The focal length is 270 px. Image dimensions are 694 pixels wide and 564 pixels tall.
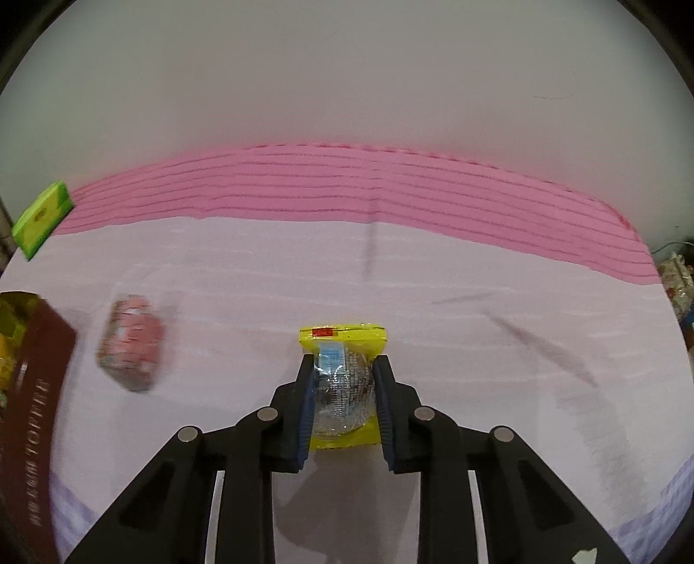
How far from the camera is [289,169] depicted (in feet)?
0.835

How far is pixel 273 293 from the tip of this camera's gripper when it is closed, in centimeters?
6.8

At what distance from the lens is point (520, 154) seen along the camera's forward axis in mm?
252

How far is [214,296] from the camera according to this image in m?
0.162

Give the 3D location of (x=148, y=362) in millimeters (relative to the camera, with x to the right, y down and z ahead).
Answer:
(-113, 39, 121)

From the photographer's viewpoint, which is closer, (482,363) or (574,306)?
(482,363)

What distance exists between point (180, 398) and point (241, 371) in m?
0.041

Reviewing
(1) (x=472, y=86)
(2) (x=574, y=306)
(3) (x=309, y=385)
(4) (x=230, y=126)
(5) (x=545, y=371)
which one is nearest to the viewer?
(3) (x=309, y=385)

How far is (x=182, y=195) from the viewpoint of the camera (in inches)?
9.33

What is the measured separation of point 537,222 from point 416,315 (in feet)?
0.646

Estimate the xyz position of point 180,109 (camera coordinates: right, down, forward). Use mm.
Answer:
(-215, -241, 238)

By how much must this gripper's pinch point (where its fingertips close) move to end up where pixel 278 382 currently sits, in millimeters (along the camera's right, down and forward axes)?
(-35, 9, 1)

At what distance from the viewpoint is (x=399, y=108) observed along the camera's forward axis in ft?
0.793

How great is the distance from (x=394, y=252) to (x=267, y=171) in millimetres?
168

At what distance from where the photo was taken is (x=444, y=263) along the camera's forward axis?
0.598 feet

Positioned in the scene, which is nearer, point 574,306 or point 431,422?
point 431,422

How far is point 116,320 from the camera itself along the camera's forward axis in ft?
0.373

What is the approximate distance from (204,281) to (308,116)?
22.3 cm

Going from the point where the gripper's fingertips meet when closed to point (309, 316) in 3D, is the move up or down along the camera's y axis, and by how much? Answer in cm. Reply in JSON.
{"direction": "up", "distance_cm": 2.4}

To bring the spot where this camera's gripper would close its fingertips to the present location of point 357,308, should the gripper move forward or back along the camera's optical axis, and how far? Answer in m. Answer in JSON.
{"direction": "forward", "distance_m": 0.030}

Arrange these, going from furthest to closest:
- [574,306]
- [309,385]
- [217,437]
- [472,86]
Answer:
1. [472,86]
2. [574,306]
3. [309,385]
4. [217,437]

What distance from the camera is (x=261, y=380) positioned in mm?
131

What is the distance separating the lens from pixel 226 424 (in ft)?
0.377

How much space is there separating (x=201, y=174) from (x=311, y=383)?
0.286m

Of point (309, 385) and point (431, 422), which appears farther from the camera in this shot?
point (309, 385)

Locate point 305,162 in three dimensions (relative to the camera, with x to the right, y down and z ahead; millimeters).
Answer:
(-42, -142, 263)

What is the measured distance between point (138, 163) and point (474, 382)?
1.652 feet
